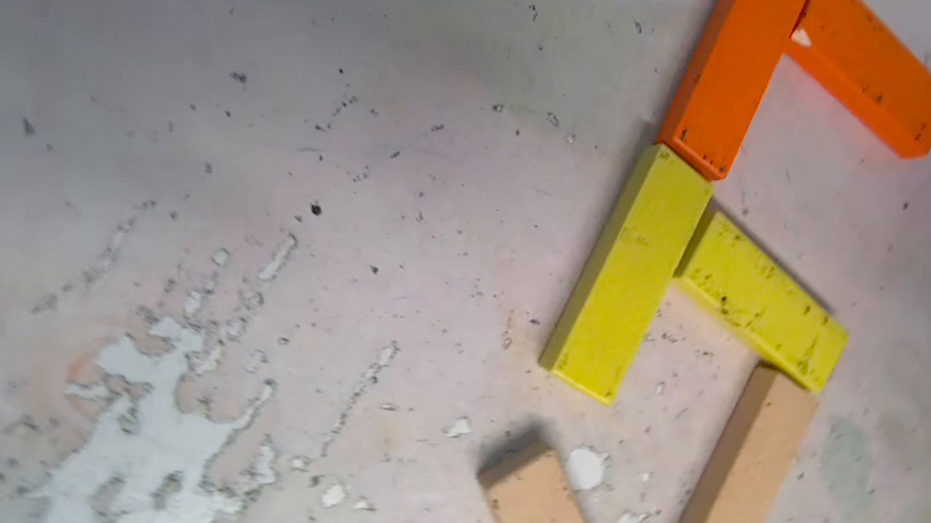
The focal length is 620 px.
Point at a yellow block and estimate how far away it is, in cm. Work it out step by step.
Location: (657, 212)
Edges: (573, 386), (682, 161)
Size in the image = √((682 − 573)² + (386 − 161)²) = 250 px
Physical size ≈ 8.9 cm
Distance from the camera = focal length × physical size ÷ size in the image = 620 × 8.9 ÷ 250 = 22.1 cm
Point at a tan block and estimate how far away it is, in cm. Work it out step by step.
Location: (732, 498)
Edges: (708, 460), (776, 494)
Size in the image = √((776 − 708)² + (494 − 460)²) = 76 px
Physical size ≈ 3.5 cm
Distance from the camera = focal length × physical size ÷ size in the image = 620 × 3.5 ÷ 76 = 28.6 cm
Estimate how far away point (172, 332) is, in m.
0.189
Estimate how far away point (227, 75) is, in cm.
18.5
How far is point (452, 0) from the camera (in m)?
0.206
